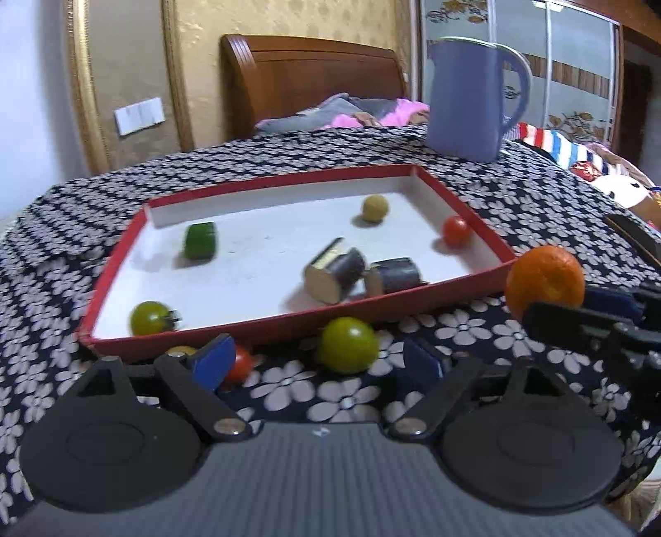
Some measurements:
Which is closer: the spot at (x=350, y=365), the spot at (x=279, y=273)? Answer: The spot at (x=350, y=365).
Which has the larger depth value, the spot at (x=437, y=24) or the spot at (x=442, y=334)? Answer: The spot at (x=437, y=24).
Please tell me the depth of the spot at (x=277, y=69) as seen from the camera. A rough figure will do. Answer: Around 1154 millimeters.
